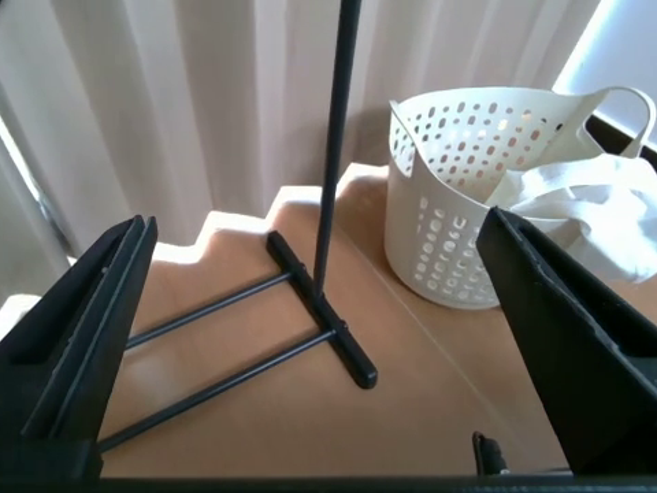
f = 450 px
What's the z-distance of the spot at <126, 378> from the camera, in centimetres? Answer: about 81.8 cm
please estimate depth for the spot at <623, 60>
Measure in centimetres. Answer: about 129.2 cm
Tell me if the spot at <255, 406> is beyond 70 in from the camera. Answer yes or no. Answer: no
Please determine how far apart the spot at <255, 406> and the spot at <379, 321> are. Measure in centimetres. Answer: about 31.2 cm
